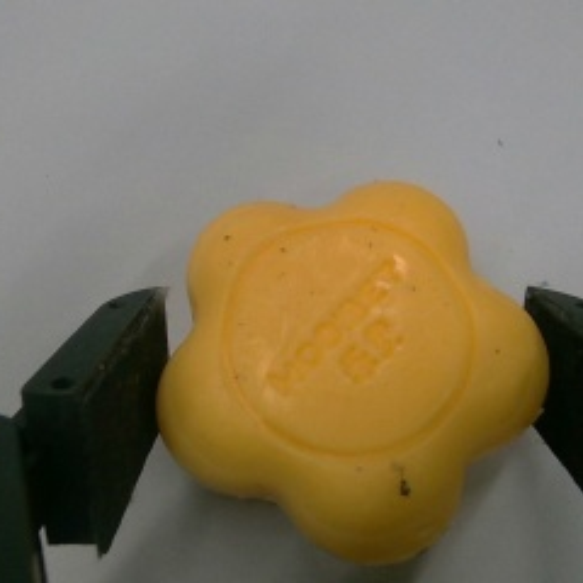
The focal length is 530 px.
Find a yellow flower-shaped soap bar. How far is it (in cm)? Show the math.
Pixel: (355, 370)
Endpoints: (232, 493), (455, 218)
Apparent size = sqrt((455 - 232)^2 + (493 - 218)^2) = 354 px
Physical size ≈ 5.4 cm
Distance = focal length * physical size / apparent size = 530 * 5.4 / 354 = 8.1 cm
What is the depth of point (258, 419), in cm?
7.7
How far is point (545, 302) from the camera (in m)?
0.086
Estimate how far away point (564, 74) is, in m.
0.142
